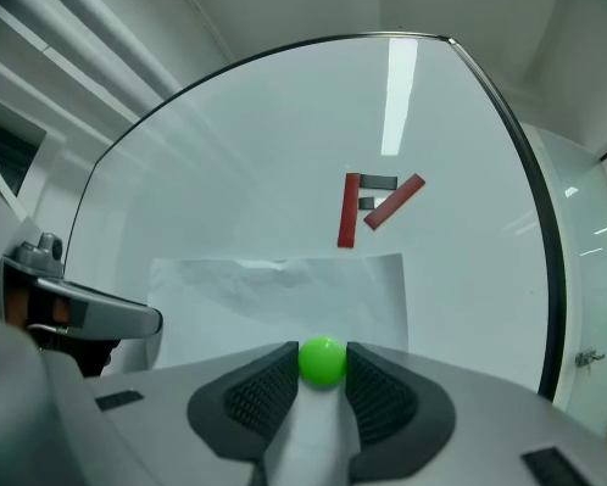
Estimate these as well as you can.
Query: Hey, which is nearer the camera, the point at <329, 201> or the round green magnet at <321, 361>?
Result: the round green magnet at <321, 361>
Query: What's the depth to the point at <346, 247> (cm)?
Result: 11.8 cm
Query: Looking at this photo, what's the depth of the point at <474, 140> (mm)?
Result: 107 mm
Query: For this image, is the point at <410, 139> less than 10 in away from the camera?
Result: yes
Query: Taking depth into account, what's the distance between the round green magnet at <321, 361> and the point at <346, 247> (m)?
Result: 0.074 m
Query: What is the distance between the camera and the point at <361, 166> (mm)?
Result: 130 mm
